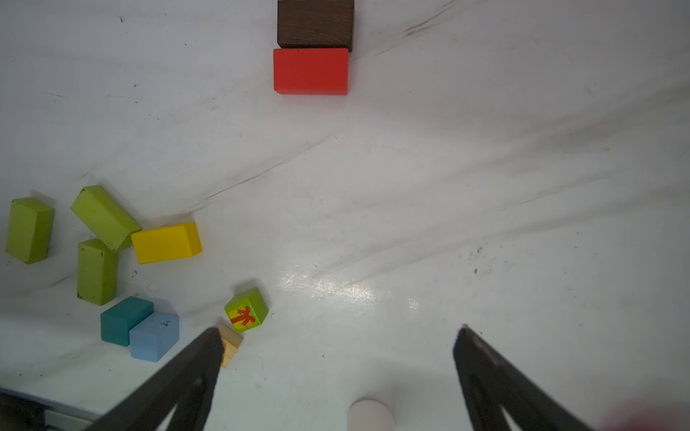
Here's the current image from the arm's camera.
Which side of the yellow block at <169, 243>, left or right as the camera sees it, would you poke so that it slides farther from the brown block at <314, 23>? Answer in JSON.
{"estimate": "right"}
Reading the picture like a line of English text, which of the brown block at <314, 23> or the lime-green block at <97, 273> would you reach last? Answer in JSON.
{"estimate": "the brown block"}
Taking x as the pixel column, increasing rightward, which object would argmax over x return: the yellow block at <169, 243> or the red block at <310, 70>? Answer in JSON.
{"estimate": "the red block"}
Would shifting the red block at <310, 70> to the right, in the camera's view, reduce its clearance from the lime-green block at <97, 273>? Answer in JSON.
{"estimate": "no"}
